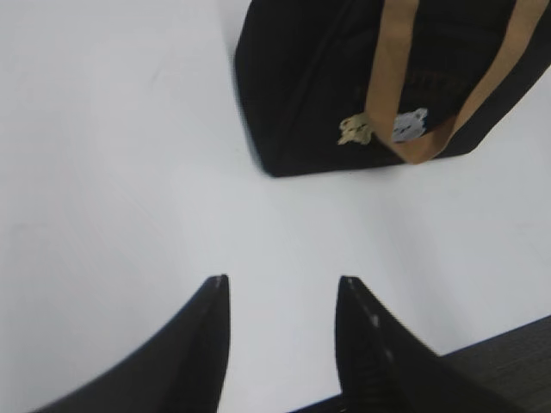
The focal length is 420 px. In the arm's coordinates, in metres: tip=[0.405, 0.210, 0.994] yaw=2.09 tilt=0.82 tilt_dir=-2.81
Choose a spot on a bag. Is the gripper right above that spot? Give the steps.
Bag: at (293, 95)
Where the gripper would land: (227, 359)
Error right in the image ~ 0.026 m
Error up in the image ~ 0.158 m
Image right, in the arm's axes = (cos(yaw), sin(yaw)) = (cos(2.09), sin(2.09)) = (-0.496, 0.868)
Image up, in the arm's axes = (-sin(yaw), cos(yaw)) = (-0.868, -0.496)
Move = error right * image right + error up * image up = 0.026 * (-0.496, 0.868) + 0.158 * (-0.868, -0.496) = (-0.150, -0.056) m
Goal = tip + move = (0.405, 0.210) + (-0.150, -0.056) = (0.255, 0.154) m
Distance to move = sqrt((-0.150)**2 + (-0.056)**2) = 0.160 m
Lined up (within 0.02 m)? 0.160 >= 0.02, so no
